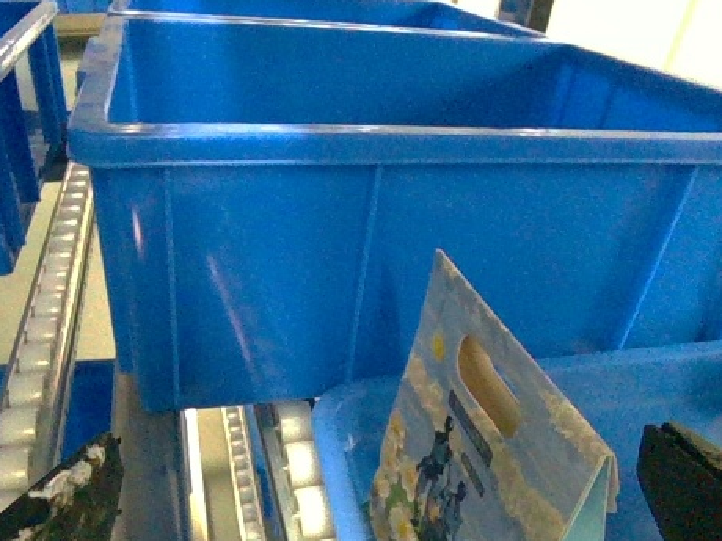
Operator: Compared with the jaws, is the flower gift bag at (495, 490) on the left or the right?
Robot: right
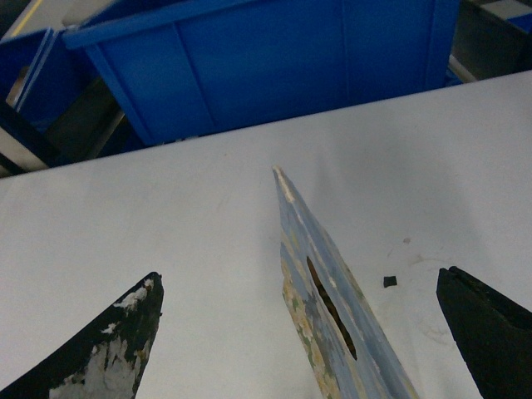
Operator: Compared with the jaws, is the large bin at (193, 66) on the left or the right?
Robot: left
